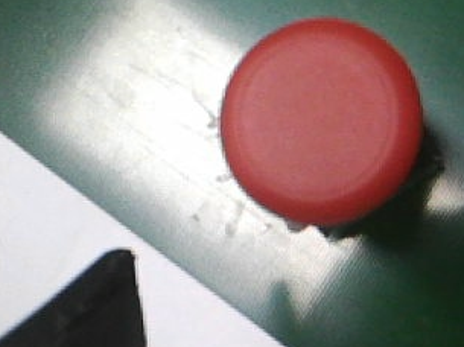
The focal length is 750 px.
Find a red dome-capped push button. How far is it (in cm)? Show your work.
Position in the image: (321, 105)
Opposite edges: (277, 211), (367, 30)
Size in the image = sqrt((367 - 277)^2 + (211 - 30)^2) = 202 px
Actual size ≈ 3.5 cm
Depth = focal length * actual size / size in the image = 750 * 3.5 / 202 = 13.0 cm
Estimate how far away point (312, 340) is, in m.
0.201
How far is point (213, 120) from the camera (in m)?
0.215
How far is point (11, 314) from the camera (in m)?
0.284
